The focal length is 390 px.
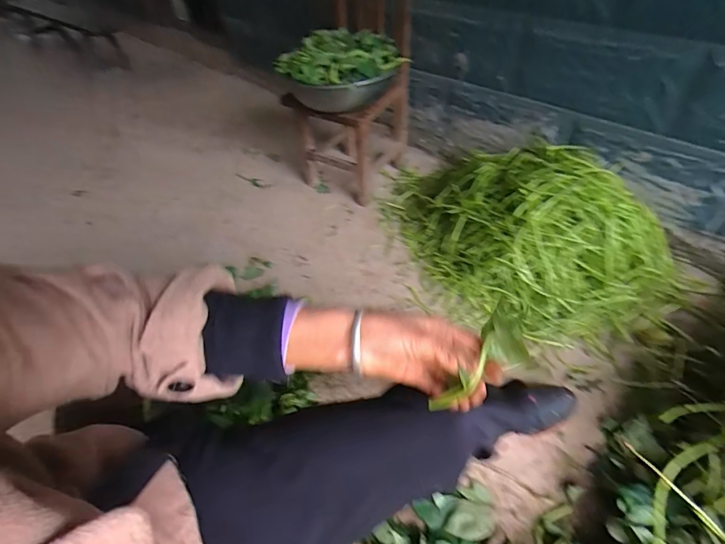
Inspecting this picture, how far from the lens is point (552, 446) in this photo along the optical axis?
2.467 ft

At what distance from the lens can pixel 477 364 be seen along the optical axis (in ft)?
1.09

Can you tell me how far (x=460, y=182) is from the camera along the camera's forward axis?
1.08m

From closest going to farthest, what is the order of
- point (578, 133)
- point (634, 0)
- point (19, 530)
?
1. point (19, 530)
2. point (634, 0)
3. point (578, 133)

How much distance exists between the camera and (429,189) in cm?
124.4

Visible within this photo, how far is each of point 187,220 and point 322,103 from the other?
675 millimetres

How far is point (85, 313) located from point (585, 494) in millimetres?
827

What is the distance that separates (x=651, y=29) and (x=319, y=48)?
75.0cm

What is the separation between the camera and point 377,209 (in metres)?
1.29

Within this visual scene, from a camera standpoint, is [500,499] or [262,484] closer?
[262,484]

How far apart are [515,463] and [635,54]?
893mm

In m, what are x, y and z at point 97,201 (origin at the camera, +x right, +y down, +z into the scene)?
(-1.020, -0.270, 1.495)

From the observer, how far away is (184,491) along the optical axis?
1.187ft

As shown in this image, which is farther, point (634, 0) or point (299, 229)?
point (299, 229)

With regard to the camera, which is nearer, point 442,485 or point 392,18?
point 442,485

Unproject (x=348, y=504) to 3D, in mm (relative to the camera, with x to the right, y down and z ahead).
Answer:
(-14, 222, 371)

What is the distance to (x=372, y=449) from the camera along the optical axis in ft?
1.25

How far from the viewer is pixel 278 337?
1.120 feet

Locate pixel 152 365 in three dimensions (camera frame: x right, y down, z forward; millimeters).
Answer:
(-169, 75, 312)

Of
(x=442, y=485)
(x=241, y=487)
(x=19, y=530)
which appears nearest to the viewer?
(x=19, y=530)

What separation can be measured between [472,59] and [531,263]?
2.025 ft

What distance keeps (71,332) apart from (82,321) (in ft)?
0.04

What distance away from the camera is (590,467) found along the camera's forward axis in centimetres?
72.2
